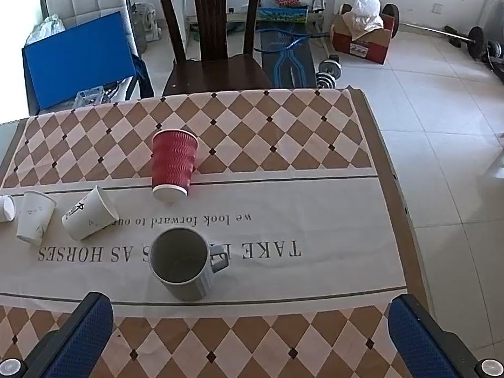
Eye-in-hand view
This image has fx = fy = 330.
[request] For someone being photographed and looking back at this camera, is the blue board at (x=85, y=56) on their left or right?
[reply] Right
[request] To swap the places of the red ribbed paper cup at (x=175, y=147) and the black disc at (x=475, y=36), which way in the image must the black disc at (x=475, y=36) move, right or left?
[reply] Left
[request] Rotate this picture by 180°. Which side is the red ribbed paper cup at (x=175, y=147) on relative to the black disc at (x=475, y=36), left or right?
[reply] Right
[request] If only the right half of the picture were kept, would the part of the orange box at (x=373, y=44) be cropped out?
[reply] No
